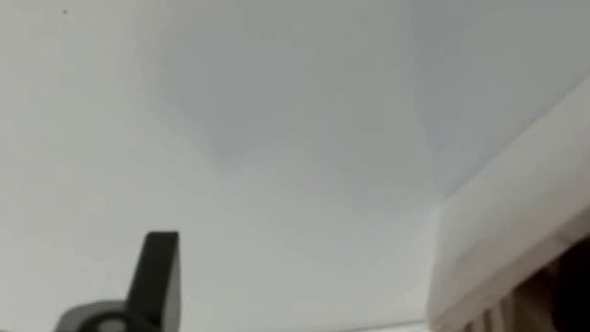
Operator: I want to know how far pixel (244,237) is from the camera.
Robot: 20.9 centimeters
Operator: Can you estimate how far pixel (563,80) is from pixel (454,71)?
Robot: 2.5 centimeters
Operator: how far away is pixel (172,30) from pixel (217,235)
Robot: 6.2 centimeters
